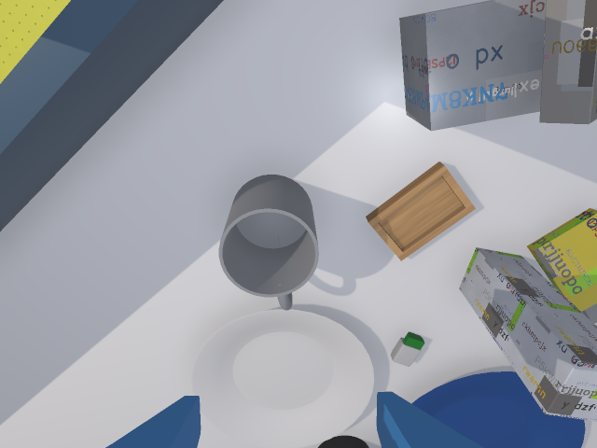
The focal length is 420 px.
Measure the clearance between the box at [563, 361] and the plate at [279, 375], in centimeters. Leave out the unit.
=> 12.4
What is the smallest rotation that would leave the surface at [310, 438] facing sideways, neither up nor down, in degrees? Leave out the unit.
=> 62
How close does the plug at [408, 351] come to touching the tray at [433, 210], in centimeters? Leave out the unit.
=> 10.4
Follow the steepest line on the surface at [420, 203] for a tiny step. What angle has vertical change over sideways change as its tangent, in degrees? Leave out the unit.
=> 0
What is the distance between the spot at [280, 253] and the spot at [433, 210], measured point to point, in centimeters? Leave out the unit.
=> 16.3
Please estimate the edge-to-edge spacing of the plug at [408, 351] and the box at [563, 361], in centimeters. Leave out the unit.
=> 7.4
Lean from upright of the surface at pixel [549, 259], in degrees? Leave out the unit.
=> 77
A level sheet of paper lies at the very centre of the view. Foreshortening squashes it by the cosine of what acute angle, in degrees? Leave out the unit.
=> 24
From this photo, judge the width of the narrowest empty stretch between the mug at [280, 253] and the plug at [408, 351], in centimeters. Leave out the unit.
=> 15.9
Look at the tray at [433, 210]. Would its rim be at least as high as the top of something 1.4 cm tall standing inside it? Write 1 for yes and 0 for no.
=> 0
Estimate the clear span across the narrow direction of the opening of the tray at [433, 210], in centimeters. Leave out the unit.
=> 4.4
